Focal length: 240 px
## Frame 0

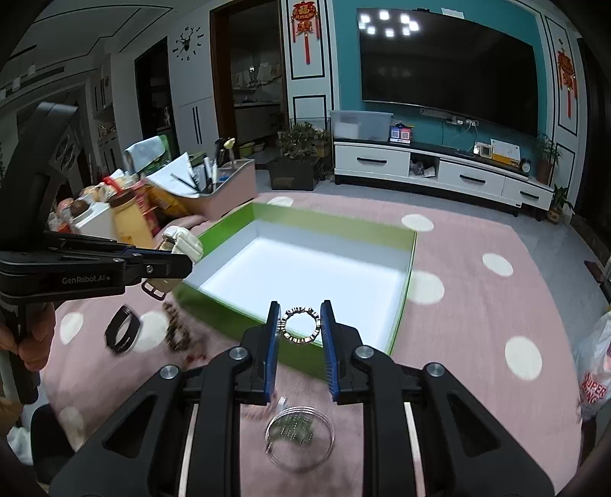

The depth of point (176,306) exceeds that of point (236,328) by 0.07 m.
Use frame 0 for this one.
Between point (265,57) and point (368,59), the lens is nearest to point (368,59).
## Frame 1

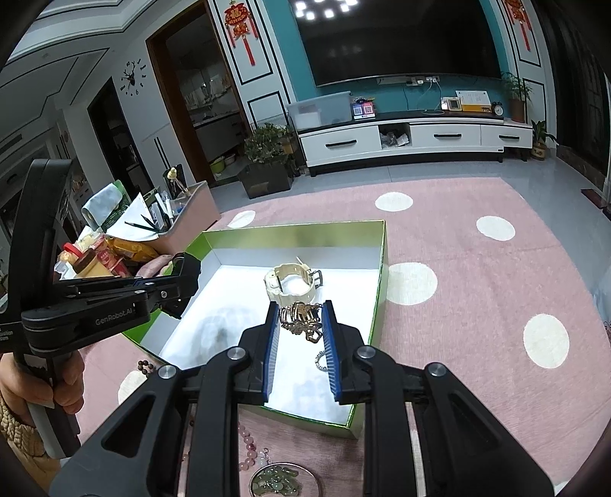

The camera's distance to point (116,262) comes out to 0.41 m.
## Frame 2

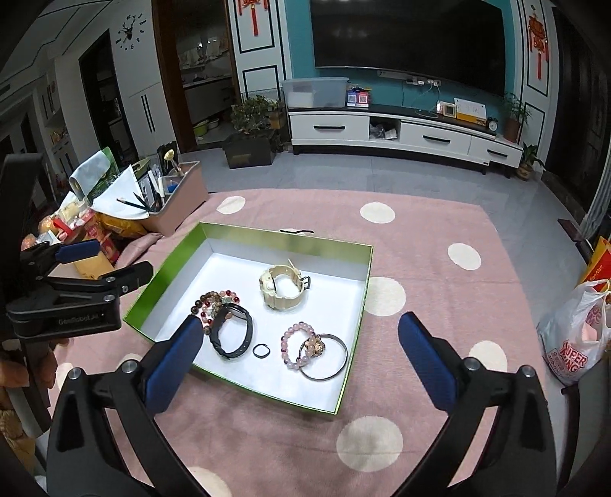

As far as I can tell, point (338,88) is 1.38 m from the camera.
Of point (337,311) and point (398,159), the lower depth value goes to point (337,311).
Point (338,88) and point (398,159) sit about 0.72 m from each other.
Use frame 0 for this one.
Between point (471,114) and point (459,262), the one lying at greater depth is point (471,114).
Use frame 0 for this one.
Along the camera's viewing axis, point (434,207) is 1.52 m out.
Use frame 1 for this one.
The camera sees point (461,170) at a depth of 1.36 m.
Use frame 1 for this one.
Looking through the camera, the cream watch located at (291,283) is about 0.31 m away.
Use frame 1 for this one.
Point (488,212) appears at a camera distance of 0.30 m.
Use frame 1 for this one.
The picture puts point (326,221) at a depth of 0.42 m.
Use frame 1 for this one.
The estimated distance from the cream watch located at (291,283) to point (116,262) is 0.42 m.
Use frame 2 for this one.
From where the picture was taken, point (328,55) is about 1.38 m away.
